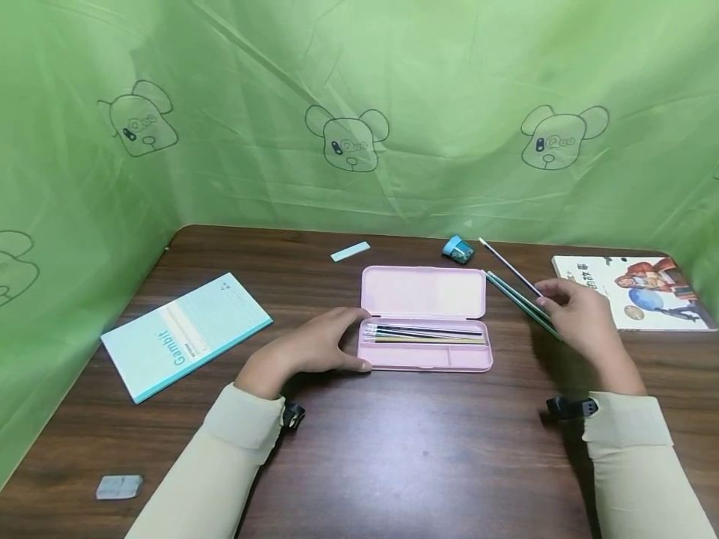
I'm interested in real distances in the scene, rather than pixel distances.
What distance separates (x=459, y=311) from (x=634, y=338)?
29.1 cm

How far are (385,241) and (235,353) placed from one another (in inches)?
13.77

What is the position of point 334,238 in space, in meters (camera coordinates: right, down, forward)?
(-0.049, -0.069, 0.714)

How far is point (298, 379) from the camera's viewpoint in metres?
0.514

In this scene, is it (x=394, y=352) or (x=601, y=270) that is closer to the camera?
(x=394, y=352)

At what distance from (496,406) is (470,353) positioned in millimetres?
87

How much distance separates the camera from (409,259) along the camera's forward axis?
65.6 centimetres

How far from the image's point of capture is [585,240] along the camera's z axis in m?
0.678

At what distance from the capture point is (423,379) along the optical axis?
499mm

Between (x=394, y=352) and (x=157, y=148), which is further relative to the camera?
(x=157, y=148)

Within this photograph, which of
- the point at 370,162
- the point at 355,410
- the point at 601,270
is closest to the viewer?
the point at 355,410

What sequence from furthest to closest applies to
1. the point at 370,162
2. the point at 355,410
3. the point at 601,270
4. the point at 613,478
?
1. the point at 601,270
2. the point at 370,162
3. the point at 355,410
4. the point at 613,478

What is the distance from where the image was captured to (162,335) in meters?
0.575

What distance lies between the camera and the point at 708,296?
0.560 meters

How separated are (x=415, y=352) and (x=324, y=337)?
153 mm

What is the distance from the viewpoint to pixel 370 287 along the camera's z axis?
0.565 m

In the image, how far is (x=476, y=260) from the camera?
64.9 cm

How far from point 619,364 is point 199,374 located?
55.5 cm

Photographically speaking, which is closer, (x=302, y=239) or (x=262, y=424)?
(x=262, y=424)

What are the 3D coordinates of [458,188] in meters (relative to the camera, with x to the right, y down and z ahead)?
(0.171, -0.155, 0.584)

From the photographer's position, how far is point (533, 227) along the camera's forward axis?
2.098ft

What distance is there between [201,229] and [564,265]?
28.26 inches

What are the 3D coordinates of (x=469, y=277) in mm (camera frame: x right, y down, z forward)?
(179, 15, 553)
